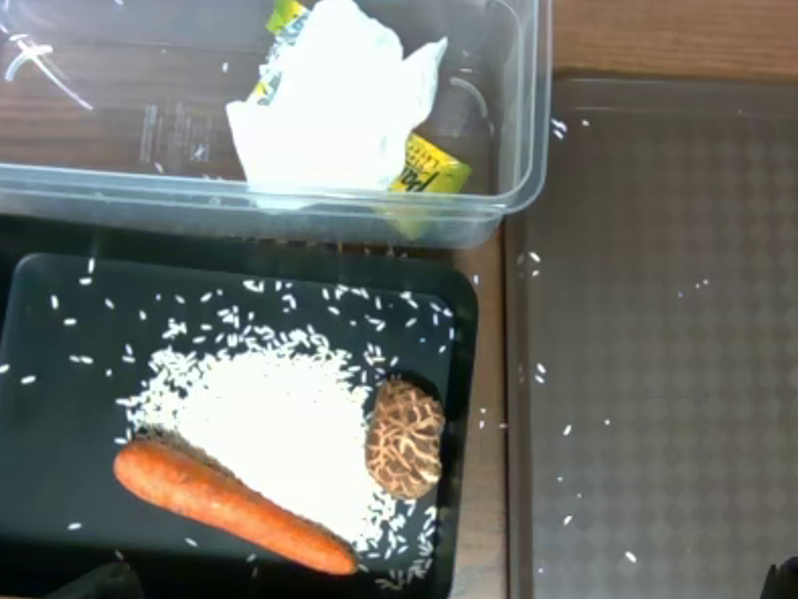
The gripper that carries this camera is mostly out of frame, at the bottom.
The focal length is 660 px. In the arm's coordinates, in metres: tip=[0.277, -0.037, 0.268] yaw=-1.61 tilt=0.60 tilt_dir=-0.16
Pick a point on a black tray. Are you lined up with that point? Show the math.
Black tray: at (13, 446)
Where the gripper would land, going straight down: (411, 490)
Gap right in the picture ≈ -0.216 m
Gap up in the picture ≈ 0.021 m
Picture right, in the arm's axes = (cos(yaw), sin(yaw)) = (cos(-1.61), sin(-1.61)) = (-0.039, -0.999)
Picture up, in the arm's axes = (-sin(yaw), cos(yaw)) = (0.999, -0.039)
Move = gap right × picture right + gap up × picture up = -0.216 × (-0.039, -0.999) + 0.021 × (0.999, -0.039) = (0.029, 0.215) m
Goal = tip + move = (0.277, -0.037) + (0.029, 0.215) = (0.306, 0.178) m
Distance to move = √(0.029² + 0.215²) = 0.217 m
Lined up (within 0.02 m)? 0.217 ≥ 0.02, so no
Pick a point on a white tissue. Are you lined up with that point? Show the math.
White tissue: at (318, 140)
Where the gripper would land, going straight down: (411, 490)
Gap right in the picture ≈ -0.052 m
Gap up in the picture ≈ 0.180 m
Picture right, in the arm's axes = (cos(yaw), sin(yaw)) = (cos(-1.61), sin(-1.61)) = (-0.039, -0.999)
Picture up, in the arm's axes = (-sin(yaw), cos(yaw)) = (0.999, -0.039)
Move = gap right × picture right + gap up × picture up = -0.052 × (-0.039, -0.999) + 0.180 × (0.999, -0.039) = (0.182, 0.045) m
Goal = tip + move = (0.277, -0.037) + (0.182, 0.045) = (0.459, 0.008) m
Distance to move = √(0.182² + 0.045²) = 0.187 m
Lined up (within 0.02 m)? 0.187 ≥ 0.02, so no
